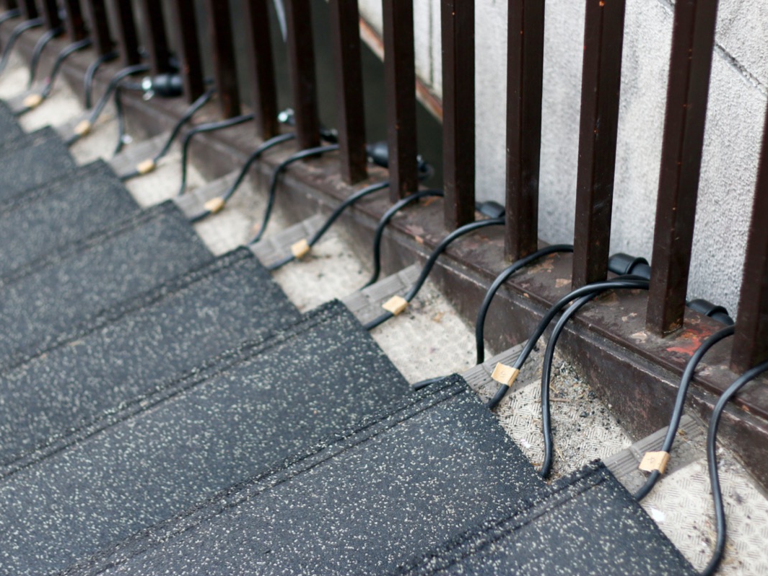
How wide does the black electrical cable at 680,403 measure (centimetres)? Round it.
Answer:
about 1cm
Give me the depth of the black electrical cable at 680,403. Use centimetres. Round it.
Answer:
about 139cm
